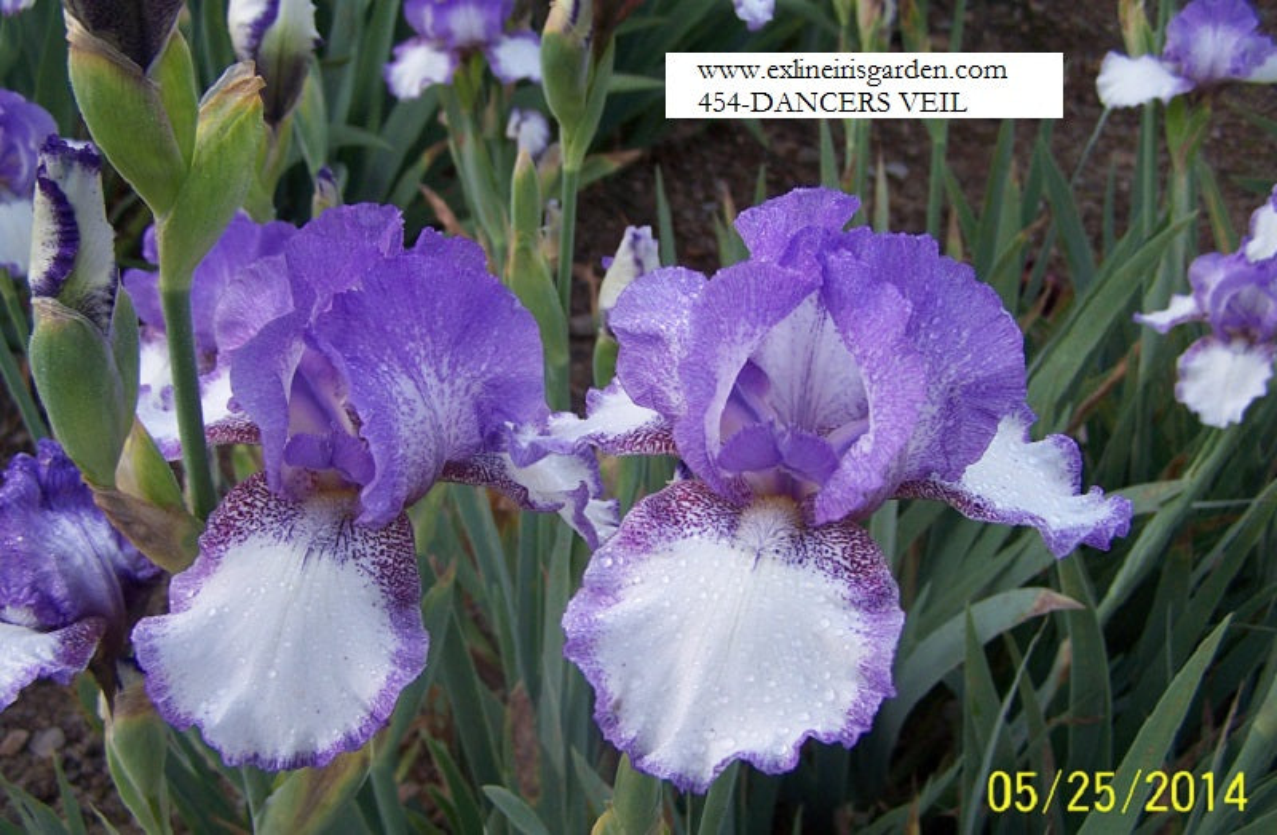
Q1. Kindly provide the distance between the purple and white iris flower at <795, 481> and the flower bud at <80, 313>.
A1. 18.2 cm

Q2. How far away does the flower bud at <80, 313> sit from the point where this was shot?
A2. 48.6 cm

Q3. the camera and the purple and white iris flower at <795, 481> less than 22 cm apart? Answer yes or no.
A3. no

